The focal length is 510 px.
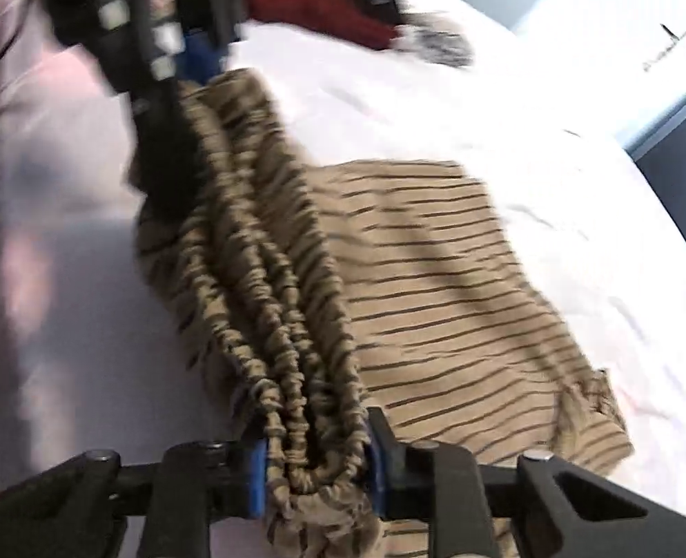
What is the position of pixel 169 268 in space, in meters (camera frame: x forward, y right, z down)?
(0.176, -0.061, -0.004)

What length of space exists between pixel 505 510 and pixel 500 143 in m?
0.673

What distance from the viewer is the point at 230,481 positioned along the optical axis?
0.085 m

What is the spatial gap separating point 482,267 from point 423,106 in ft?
0.882

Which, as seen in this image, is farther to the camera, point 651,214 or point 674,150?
point 674,150

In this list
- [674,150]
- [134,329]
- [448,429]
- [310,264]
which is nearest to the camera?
[310,264]

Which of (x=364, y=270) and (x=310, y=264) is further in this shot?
(x=364, y=270)

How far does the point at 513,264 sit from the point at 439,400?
189mm

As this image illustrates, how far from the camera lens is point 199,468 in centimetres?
8.4

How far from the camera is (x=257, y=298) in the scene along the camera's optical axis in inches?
5.39

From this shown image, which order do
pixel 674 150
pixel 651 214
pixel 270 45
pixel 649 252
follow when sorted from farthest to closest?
pixel 674 150, pixel 651 214, pixel 649 252, pixel 270 45

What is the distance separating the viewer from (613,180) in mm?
1084

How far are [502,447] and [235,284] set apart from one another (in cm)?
23.7

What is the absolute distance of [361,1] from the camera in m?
0.575

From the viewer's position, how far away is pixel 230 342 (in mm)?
131

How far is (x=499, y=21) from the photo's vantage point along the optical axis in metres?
2.516

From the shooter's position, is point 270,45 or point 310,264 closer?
point 310,264

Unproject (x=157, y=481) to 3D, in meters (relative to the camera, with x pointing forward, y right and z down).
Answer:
(0.078, -0.031, 0.034)

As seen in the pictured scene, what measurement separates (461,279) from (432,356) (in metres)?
0.082

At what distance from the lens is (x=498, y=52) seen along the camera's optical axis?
1.133 m

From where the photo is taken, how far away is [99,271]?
24.3cm

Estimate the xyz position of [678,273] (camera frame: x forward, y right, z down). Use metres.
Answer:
(1.038, 0.791, -0.019)

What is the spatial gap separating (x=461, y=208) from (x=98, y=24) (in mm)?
377
